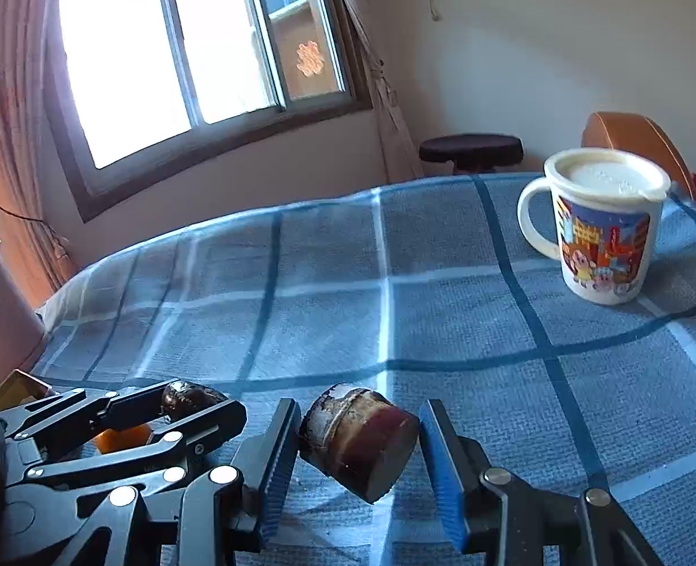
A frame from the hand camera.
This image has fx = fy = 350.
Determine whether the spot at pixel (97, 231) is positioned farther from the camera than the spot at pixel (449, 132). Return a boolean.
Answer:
false
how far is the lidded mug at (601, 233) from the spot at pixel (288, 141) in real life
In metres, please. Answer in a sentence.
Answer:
The distance is about 1.66 m.
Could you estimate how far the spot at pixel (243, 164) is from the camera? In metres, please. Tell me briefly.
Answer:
Roughly 1.45 m.
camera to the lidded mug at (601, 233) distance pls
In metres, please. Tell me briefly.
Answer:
Depth: 0.18 m.
